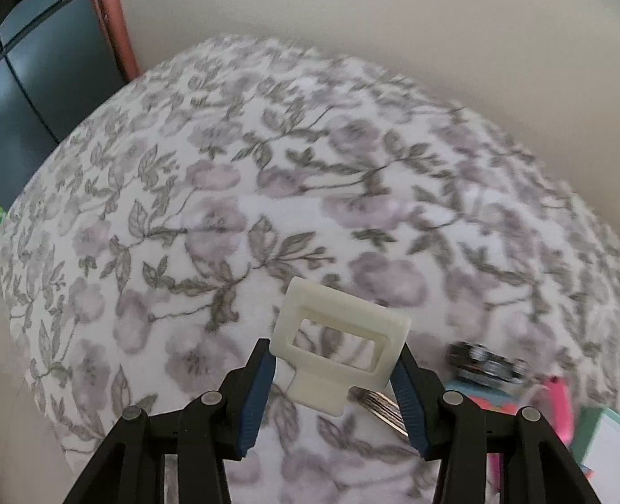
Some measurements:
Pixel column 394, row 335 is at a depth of 4.0 in.
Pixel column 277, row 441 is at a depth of 6.6 in.
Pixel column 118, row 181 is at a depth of 11.4 in.
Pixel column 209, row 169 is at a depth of 11.2 in.
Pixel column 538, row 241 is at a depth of 9.2 in.
